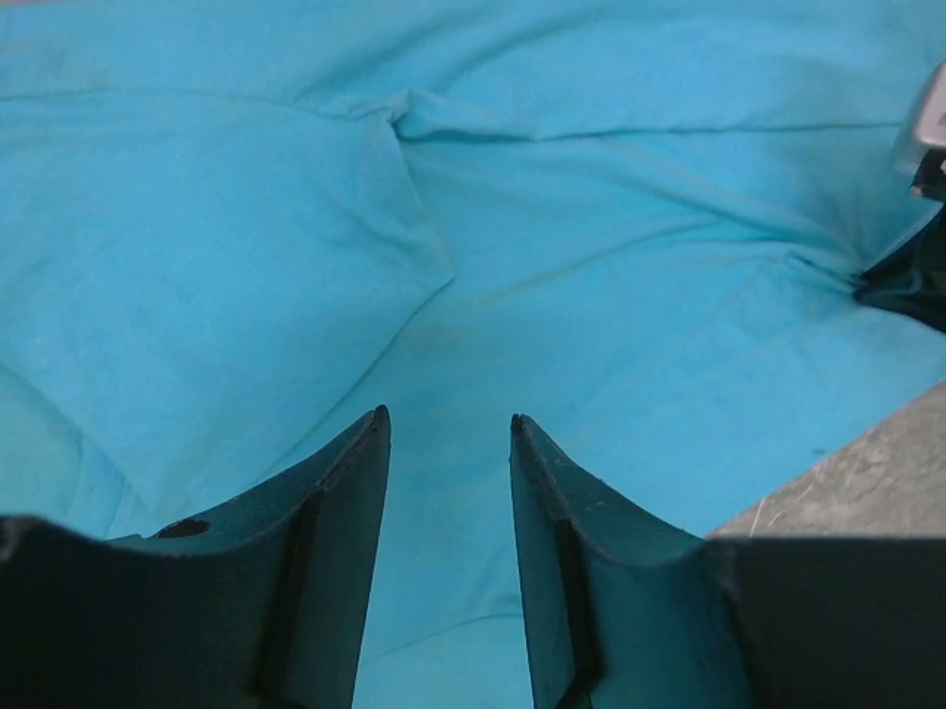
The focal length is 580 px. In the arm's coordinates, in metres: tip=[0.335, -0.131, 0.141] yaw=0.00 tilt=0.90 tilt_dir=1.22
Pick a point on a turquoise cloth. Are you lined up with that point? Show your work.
Turquoise cloth: pixel (596, 217)
Where the gripper would land if lowered straight down: (352, 382)
Error right in the image ≈ 0.125 m
Error up in the image ≈ 0.083 m
Image right, in the arm's axes = (cos(yaw), sin(yaw)) = (cos(0.00), sin(0.00)) = (1.000, 0.000)
Image up, in the arm's axes = (-sin(yaw), cos(yaw)) = (0.000, 1.000)
Move = error right * image right + error up * image up = 0.125 * (1.000, 0.000) + 0.083 * (0.000, 1.000) = (0.125, 0.083) m
Target = tip + move = (0.335, -0.131) + (0.125, 0.083) = (0.460, -0.048) m
Length of the move = sqrt(0.125^2 + 0.083^2) = 0.150 m
Lined up (within 0.02 m)? 0.150 >= 0.02, so no
